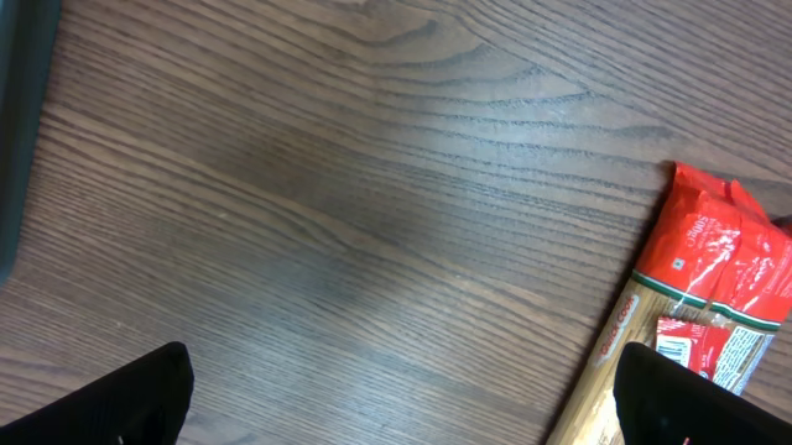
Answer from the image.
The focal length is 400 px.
the red package at column 691, row 344 horizontal side vs hand = Right
axial distance tip to the red package at column 691, row 344 = 92 millimetres
